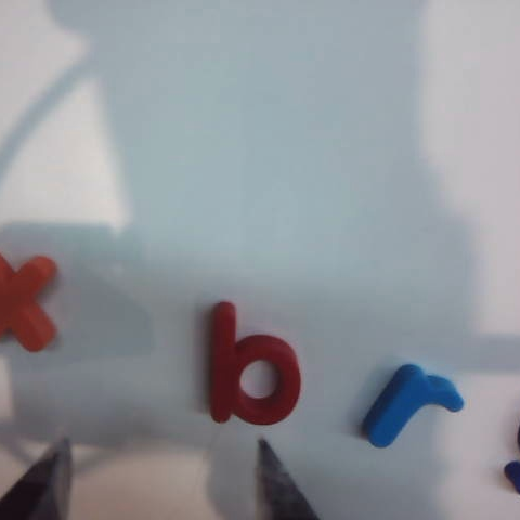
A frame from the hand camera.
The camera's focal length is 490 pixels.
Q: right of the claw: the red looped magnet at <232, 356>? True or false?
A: true
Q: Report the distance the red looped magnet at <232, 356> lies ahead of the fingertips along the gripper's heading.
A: Still 1.3 inches.
